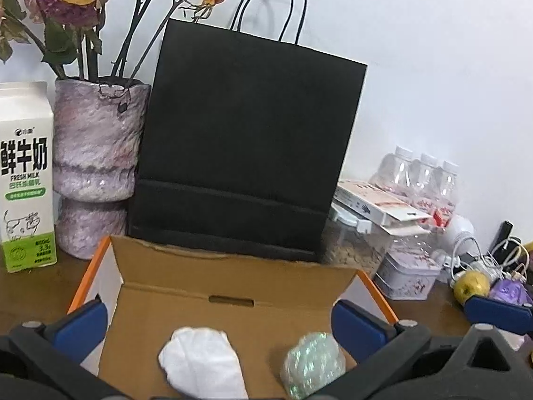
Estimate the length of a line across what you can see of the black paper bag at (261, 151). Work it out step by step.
Actual span ≈ 24.8 cm
Edges: (145, 125), (339, 169)
Span in the image = √((339 - 145)² + (169 - 125)²) = 199 px
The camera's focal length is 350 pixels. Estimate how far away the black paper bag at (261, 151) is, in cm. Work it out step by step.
Distance from the camera = focal length · actual span / span in the image = 350 · 24.8 / 199 = 43.6 cm
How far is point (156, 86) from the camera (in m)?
0.389
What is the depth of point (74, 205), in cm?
43.4
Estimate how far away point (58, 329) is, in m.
0.100
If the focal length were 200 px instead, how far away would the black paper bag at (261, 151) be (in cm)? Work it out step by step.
Distance from the camera = focal length · actual span / span in the image = 200 · 24.8 / 199 = 24.9 cm
